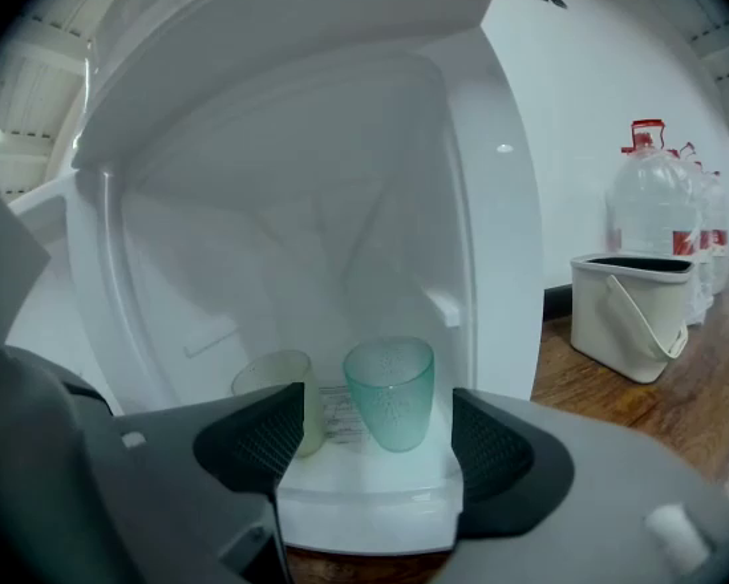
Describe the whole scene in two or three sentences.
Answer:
A gripper with grey fingers and black pads reaches toward two translucent cups, one teal and one pale yellowish, in a glossy white compartment. To the right, an off-white bucket with a handle stands on a brown wood-look floor, with large clear bottles with red tops behind it. A white wall and a pale ceiling are visible in the background.
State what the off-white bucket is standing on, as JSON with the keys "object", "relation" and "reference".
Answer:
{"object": "off-white bucket", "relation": "on", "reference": "brown floor"}
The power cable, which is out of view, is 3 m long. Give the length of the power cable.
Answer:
3 m
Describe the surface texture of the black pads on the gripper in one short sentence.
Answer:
The black pads have a fine, grid-like texture.
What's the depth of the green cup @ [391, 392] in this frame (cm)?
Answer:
13.7 cm
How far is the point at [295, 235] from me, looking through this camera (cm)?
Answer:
24.8 cm
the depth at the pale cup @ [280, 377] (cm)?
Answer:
18.9 cm
